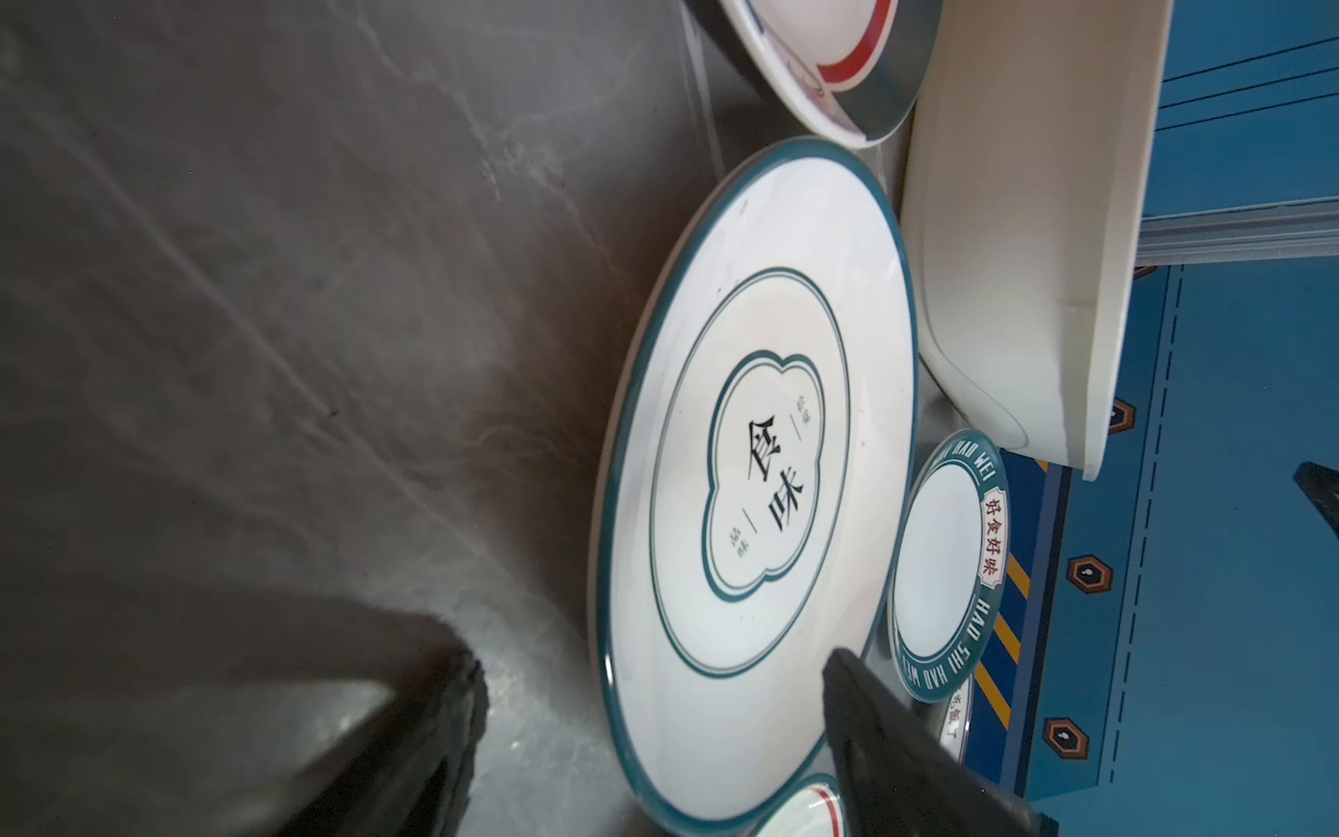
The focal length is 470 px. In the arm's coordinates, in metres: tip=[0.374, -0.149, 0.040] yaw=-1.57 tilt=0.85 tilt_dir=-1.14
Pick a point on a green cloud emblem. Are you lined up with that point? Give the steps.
Green cloud emblem: at (761, 463)
Spot straight below the gripper: (621, 663)
Gap right in the image ≈ 0.082 m
Gap up in the image ≈ 0.023 m
Image right, in the arm's axes = (cos(yaw), sin(yaw)) = (cos(-1.57), sin(-1.57)) = (0.001, -1.000)
Image up, in the arm's axes = (-sin(yaw), cos(yaw)) = (1.000, 0.001)
Move = gap right * image right + gap up * image up = 0.082 * (0.001, -1.000) + 0.023 * (1.000, 0.001) = (0.023, -0.082) m
Target = tip + move = (0.374, -0.149) + (0.023, -0.082) = (0.397, -0.231) m
Distance to move = sqrt(0.023^2 + (-0.082)^2) = 0.085 m
Lined up (within 0.02 m)? 0.085 >= 0.02, so no
